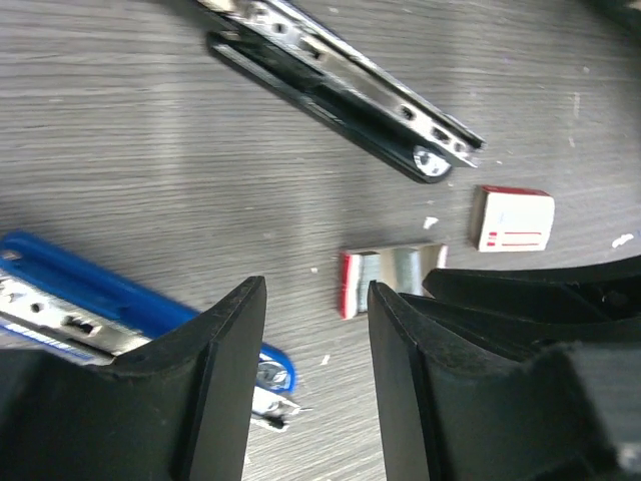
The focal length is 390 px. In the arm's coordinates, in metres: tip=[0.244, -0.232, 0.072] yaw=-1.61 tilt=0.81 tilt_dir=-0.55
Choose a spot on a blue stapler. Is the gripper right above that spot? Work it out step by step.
Blue stapler: pixel (70, 308)
Where the gripper would land: (262, 254)
Offset right in the image ≈ -0.083 m
Offset up in the image ≈ -0.007 m
Image right, in the arm's axes = (cos(yaw), sin(yaw)) = (cos(-1.61), sin(-1.61)) = (-0.039, -0.999)
Image up, in the arm's axes = (-sin(yaw), cos(yaw)) = (0.999, -0.039)
Move = offset right * image right + offset up * image up = -0.083 * (-0.039, -0.999) + (-0.007) * (0.999, -0.039) = (-0.004, 0.083) m
Target = tip + move = (0.244, -0.232) + (-0.004, 0.083) = (0.240, -0.149) m
Length of the move = sqrt((-0.004)^2 + 0.083^2) = 0.083 m
Lined up (within 0.02 m)? 0.083 >= 0.02, so no
